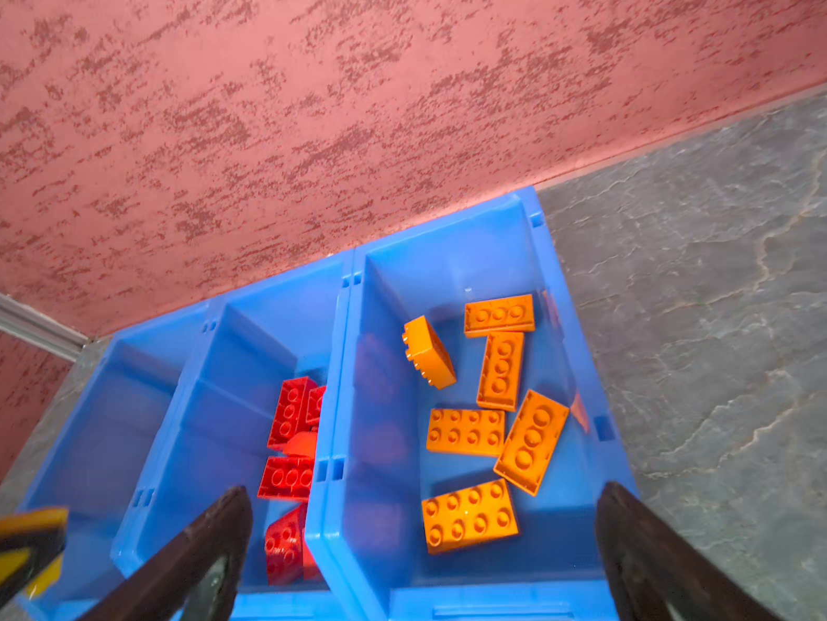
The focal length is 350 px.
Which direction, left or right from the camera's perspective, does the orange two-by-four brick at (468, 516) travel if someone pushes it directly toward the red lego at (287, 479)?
left
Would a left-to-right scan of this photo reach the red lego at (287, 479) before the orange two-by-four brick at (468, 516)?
yes
